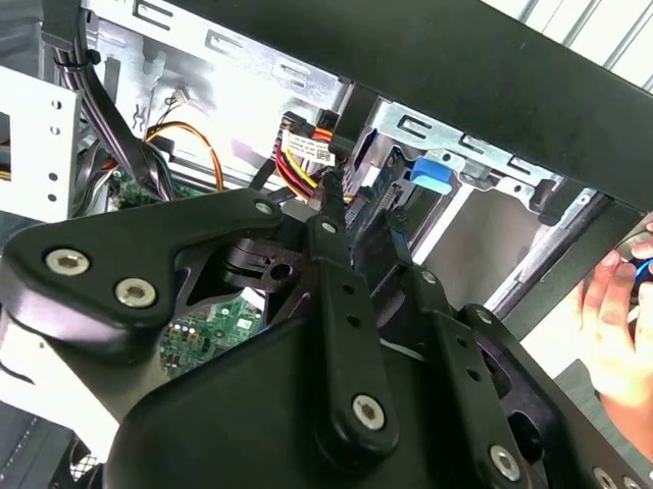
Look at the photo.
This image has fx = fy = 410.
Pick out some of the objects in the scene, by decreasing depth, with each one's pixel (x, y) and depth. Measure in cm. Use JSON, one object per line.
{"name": "green circuit board", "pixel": [192, 340], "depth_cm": 41.9}
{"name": "green circuit board", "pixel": [130, 195], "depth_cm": 32.4}
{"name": "white cable connector", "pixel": [181, 96], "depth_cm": 29.2}
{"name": "black cable bundle", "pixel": [142, 161], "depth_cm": 20.2}
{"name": "blue plastic latch", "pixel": [435, 176], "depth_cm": 16.2}
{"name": "white metal bracket", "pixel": [44, 116], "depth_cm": 14.4}

